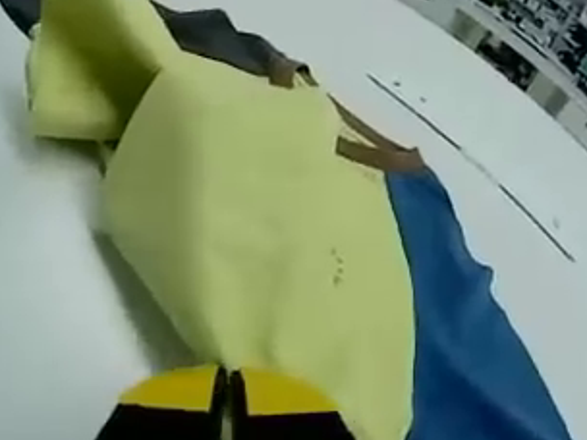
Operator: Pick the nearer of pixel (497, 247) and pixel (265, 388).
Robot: pixel (265, 388)
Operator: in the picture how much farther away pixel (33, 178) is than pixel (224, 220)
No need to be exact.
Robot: 2 cm
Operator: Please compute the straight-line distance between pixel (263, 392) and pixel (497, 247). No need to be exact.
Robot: 25 cm
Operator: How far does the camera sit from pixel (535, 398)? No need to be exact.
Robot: 19 cm
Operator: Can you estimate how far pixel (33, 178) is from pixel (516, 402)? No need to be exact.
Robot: 27 cm
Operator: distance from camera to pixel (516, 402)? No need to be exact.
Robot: 18 cm
